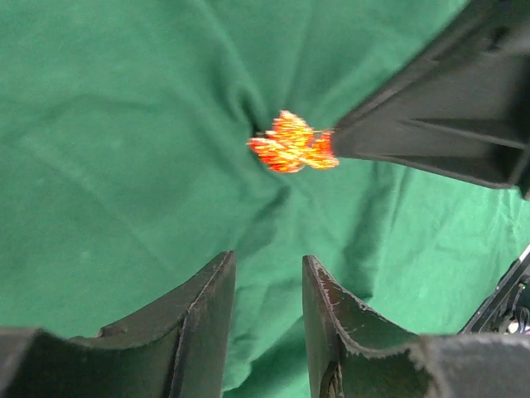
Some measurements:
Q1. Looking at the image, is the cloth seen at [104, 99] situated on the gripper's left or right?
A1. Relative to my fingers, the cloth is on my left.

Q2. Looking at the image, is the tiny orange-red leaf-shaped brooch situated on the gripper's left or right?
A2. Relative to my fingers, the tiny orange-red leaf-shaped brooch is on my right.

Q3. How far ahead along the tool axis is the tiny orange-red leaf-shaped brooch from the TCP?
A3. Depth-wise, along the approach, the tiny orange-red leaf-shaped brooch lies in front of the fingers by 6.1 cm.

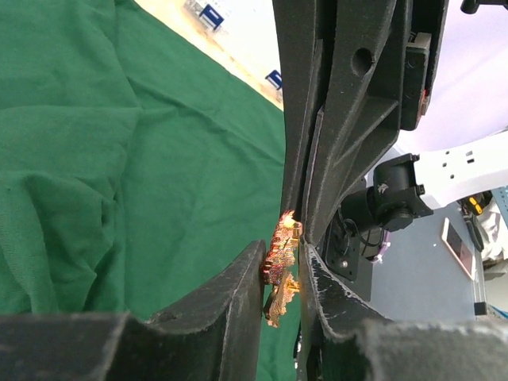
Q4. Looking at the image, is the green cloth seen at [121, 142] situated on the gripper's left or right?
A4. Relative to my fingers, the green cloth is on my left.

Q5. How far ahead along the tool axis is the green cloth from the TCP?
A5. Depth-wise, along the approach, the green cloth lies in front of the fingers by 12.5 cm.

